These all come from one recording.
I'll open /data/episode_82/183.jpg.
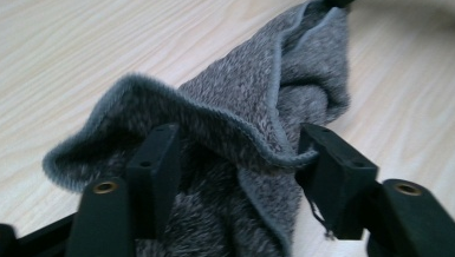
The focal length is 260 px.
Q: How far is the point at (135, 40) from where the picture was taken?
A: Approximately 23.3 cm.
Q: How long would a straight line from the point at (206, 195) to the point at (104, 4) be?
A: Approximately 23.3 cm.
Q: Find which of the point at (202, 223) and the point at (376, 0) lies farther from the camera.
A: The point at (376, 0).
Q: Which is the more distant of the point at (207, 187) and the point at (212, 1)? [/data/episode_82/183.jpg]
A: The point at (212, 1).
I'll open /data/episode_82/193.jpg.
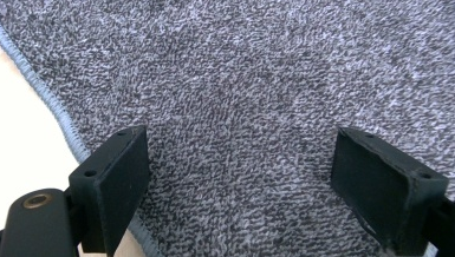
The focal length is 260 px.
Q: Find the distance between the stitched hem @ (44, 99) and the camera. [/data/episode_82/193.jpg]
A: Approximately 11.6 cm.
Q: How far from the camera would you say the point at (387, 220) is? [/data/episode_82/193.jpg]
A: Approximately 7.0 cm.
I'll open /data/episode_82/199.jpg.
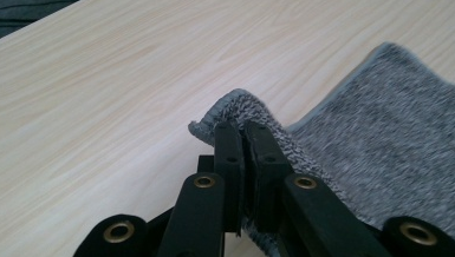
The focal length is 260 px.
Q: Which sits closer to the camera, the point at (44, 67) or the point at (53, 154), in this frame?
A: The point at (53, 154).
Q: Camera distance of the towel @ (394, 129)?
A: Approximately 22.0 cm.
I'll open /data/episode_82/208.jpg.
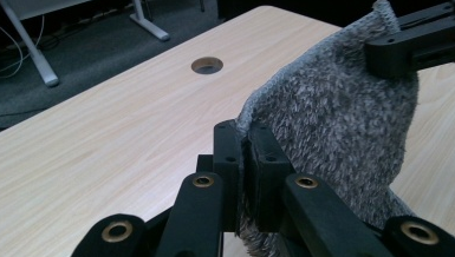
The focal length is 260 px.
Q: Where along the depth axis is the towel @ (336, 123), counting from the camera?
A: Approximately 13.2 cm.
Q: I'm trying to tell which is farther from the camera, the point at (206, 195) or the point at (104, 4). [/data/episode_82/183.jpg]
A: The point at (104, 4).
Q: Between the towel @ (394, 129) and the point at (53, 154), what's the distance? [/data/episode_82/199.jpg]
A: Approximately 28.7 cm.
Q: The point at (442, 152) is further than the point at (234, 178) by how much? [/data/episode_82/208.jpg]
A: Approximately 19.7 cm.
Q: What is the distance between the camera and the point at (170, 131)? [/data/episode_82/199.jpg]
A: Approximately 21.9 cm.
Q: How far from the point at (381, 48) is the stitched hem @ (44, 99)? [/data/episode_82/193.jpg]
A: Approximately 16.5 cm.
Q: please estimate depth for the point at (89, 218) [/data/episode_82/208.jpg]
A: Approximately 23.1 cm.
